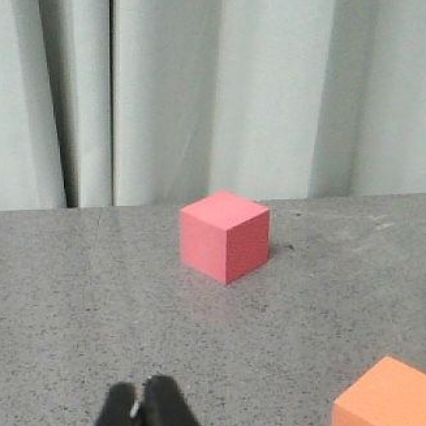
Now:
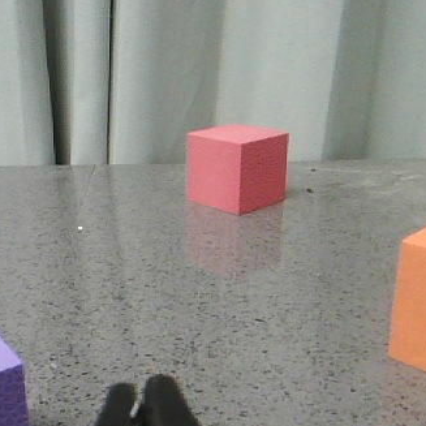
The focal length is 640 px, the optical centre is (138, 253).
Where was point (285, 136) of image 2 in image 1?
[267, 212]
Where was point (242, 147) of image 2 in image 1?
[228, 232]
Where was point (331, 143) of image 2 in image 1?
[318, 179]
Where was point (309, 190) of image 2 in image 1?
[290, 247]
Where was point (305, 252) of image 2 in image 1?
[277, 338]
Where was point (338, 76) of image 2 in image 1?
[322, 124]
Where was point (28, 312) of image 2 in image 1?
[48, 418]
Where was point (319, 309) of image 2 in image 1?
[281, 414]
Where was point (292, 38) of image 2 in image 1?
[279, 91]
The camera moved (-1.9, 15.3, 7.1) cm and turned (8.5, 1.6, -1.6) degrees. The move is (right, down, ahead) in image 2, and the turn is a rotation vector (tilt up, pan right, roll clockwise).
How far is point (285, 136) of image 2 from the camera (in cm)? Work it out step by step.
In image 1: (267, 212)
Lens distortion: small
Corrected for the turn = (267, 212) rotated by (-8.5, -1.6, 1.6) degrees = (248, 310)
Parallax in y = 310 - 136 = 174 px
Pixels from centre = 310 - 253 = 57 px
Depth = (focal length × move down - pixels from centre × move ahead) / parallax = (640 × 15.3 - 57 × 7.1) / 174 = (9792 - 404.7) / 174 = 9387.3 / 174 = 53.9 cm
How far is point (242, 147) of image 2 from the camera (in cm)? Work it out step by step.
In image 1: (228, 232)
Lens distortion: small
Corrected for the turn = (228, 232) rotated by (-8.5, -1.6, 1.6) degrees = (210, 329)
Parallax in y = 329 - 147 = 182 px
Pixels from centre = 329 - 253 = 76 px
Depth = (focal length × move down - pixels from centre × move ahead) / parallax = (640 × 15.3 - 76 × 7.1) / 182 = (9792 - 539.6) / 182 = 9252.4 / 182 = 50.8 cm
